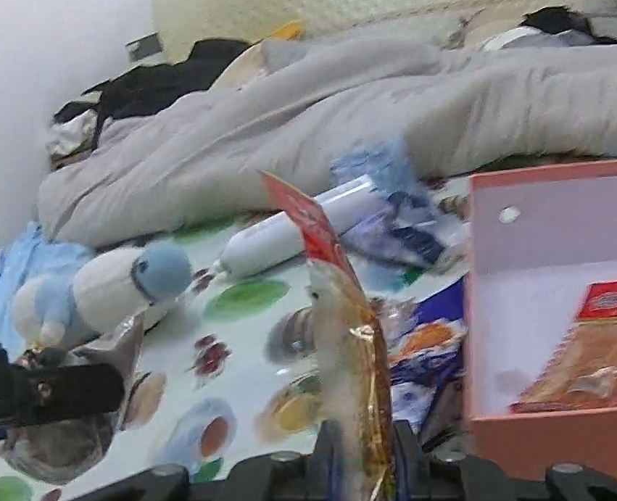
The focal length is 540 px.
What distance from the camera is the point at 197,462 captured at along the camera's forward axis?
440 mm

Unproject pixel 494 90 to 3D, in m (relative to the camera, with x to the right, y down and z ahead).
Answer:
(0.289, -0.260, 0.800)

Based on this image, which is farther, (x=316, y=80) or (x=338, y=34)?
(x=338, y=34)

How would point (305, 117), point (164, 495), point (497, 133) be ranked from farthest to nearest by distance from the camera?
point (305, 117) → point (497, 133) → point (164, 495)

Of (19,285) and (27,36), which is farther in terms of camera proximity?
(27,36)

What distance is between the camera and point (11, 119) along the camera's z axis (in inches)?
70.24

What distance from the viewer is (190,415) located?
0.50m

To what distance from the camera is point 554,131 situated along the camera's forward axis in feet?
2.48

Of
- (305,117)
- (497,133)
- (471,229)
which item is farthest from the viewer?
(305,117)

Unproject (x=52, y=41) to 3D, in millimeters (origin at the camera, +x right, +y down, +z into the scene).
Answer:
(-1112, -916, 2025)

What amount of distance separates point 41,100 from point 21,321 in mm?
1688

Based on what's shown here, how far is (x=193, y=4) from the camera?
6.501 ft

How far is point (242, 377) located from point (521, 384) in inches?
10.67

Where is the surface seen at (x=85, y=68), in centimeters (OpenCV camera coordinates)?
(-103.9, -85.4, 225.6)

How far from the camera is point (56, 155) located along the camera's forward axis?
1992 millimetres

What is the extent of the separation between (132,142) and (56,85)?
3.960 feet

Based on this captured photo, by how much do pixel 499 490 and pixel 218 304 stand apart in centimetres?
61.3

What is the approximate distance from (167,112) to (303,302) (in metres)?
0.85

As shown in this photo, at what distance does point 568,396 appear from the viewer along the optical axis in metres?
0.35

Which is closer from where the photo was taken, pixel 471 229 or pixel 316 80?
pixel 471 229

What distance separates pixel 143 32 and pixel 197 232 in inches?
64.98

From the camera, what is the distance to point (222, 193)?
0.86 m

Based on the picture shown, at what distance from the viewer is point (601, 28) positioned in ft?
4.64
